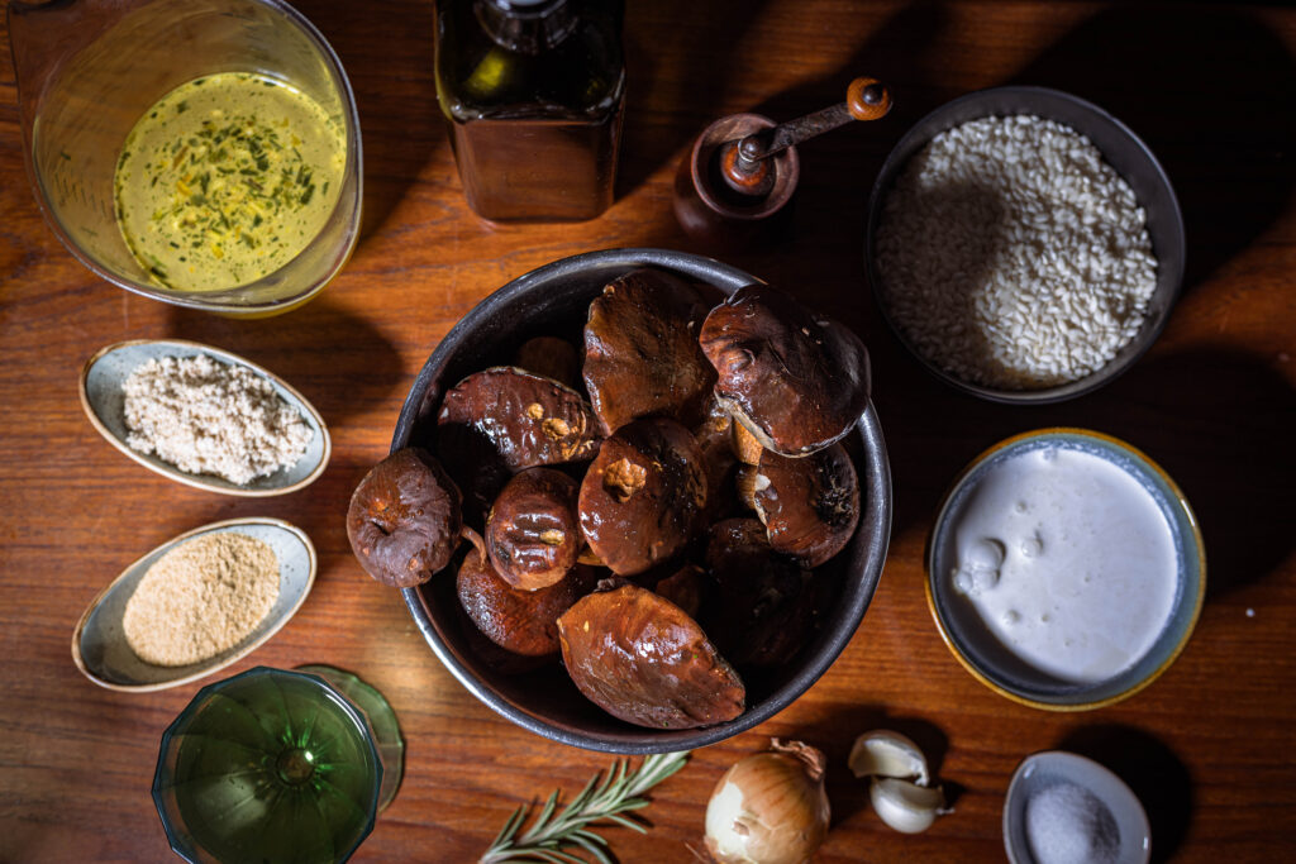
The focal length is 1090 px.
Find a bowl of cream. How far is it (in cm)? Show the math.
Pixel: (1065, 569)
Edges: (1003, 442), (1127, 696)
Size in pixels = √((1127 - 1003)² + (696 - 442)²) = 283 px
Actual size ≈ 13.7 cm
Depth = focal length × actual size / size in pixels = 1090 × 13.7 / 283 = 52.8 cm
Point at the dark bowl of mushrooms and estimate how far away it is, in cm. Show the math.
Pixel: (635, 501)
Edges: (363, 563), (880, 439)
Size in pixels = √((880 - 363)² + (563 - 439)²) = 532 px
Actual size ≈ 21.1 cm
Depth = focal length × actual size / size in pixels = 1090 × 21.1 / 532 = 43.2 cm
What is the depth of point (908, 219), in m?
0.534
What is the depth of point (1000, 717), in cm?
54.3
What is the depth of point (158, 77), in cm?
52.5
